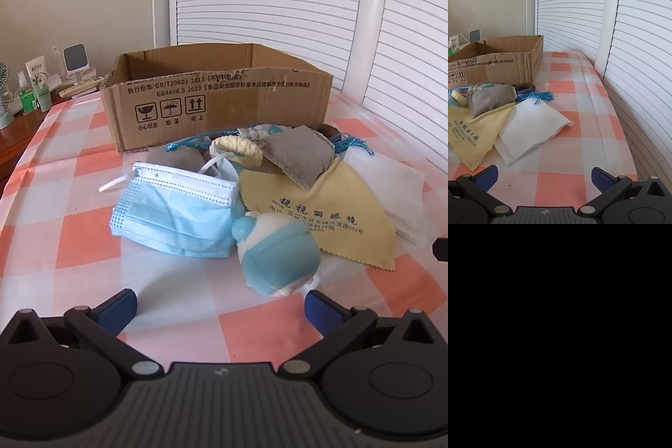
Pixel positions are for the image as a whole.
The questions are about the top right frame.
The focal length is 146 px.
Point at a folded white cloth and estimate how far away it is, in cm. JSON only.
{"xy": [530, 128], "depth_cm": 20.1}
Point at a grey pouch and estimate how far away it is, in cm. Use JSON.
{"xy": [491, 99], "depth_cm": 23.0}
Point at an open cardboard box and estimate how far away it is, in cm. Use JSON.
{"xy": [488, 69], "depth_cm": 26.0}
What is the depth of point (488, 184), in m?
0.113
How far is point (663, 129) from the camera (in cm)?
23.8
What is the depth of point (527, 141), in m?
0.187
